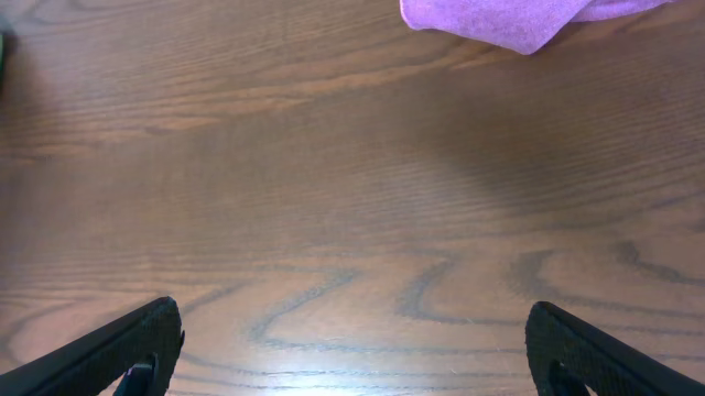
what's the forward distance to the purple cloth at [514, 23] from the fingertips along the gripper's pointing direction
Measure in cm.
25.1

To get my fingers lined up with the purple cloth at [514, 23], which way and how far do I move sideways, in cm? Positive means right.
+13.4

